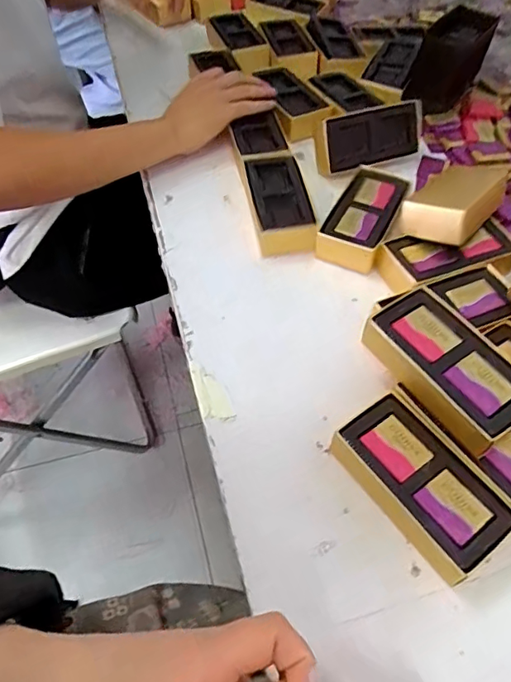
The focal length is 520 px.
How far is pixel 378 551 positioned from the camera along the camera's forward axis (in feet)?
1.09

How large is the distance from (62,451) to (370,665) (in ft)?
3.33

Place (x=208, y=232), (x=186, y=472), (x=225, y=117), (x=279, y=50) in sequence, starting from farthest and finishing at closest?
(x=186, y=472) > (x=279, y=50) > (x=225, y=117) > (x=208, y=232)

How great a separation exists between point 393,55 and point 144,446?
2.944 ft

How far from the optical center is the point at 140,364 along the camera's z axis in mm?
1333

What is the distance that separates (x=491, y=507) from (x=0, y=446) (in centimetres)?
119.7

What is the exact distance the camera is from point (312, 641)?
300mm

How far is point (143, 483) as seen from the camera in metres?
1.17

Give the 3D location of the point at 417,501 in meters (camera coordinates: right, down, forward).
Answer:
(0.101, 0.100, 0.324)

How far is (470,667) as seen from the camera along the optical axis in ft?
0.97

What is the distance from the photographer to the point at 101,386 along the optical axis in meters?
1.30

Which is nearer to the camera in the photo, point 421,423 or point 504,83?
point 421,423

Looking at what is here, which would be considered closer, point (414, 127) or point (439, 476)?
point (439, 476)

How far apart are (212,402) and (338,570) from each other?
0.483 feet

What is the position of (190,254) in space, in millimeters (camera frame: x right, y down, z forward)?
(-62, -83, 498)

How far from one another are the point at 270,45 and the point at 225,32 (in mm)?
115

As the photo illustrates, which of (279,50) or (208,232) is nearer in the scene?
(208,232)

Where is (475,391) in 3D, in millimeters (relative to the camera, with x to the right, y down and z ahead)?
(142, 32, 337)

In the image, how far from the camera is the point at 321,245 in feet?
1.56

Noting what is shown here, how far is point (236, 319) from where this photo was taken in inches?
17.63

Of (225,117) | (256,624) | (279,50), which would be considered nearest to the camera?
(256,624)

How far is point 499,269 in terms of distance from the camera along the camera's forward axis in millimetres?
450

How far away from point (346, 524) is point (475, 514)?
3.15 inches
